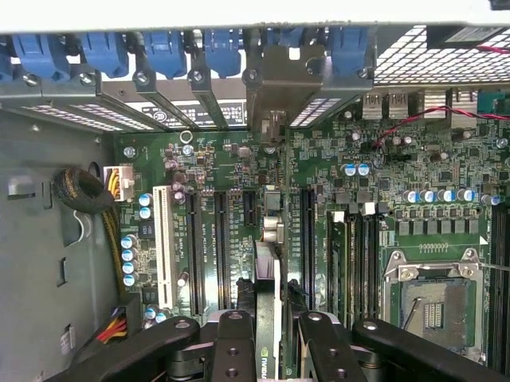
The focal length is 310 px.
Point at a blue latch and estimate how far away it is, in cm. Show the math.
Pixel: (166, 50)
Edges: (147, 56), (183, 52)
Size in the image = √((183 - 147)² + (56 - 52)²) = 36 px
Actual size ≈ 1.2 cm
Distance = focal length · actual size / size in the image = 310 · 1.2 / 36 = 10.3 cm
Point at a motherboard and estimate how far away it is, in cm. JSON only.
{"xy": [383, 171], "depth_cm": 22.7}
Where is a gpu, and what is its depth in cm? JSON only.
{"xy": [268, 267], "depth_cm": 14.1}
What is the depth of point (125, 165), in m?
0.224
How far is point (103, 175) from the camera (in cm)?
21.6
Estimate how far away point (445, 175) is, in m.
0.227
